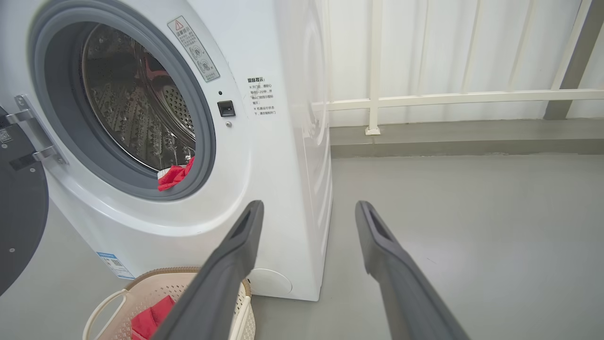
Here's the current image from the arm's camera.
* **camera range to the pale railing @ <424, 99>:** 99.8 cm.
* **camera range to the surface at <270, 277>:** 47.5 cm.
* **camera range to the surface at <239, 146>:** 33.0 cm.
* **camera range to the surface at <355, 49>:** 95.0 cm.
* **camera range to the surface at <146, 220>:** 46.2 cm.
* **camera range to the surface at <131, 160>:** 48.3 cm.
* **sensor-to-surface at <178, 154> distance:** 65.0 cm.
* **the surface at <482, 24> distance to camera:** 83.9 cm.
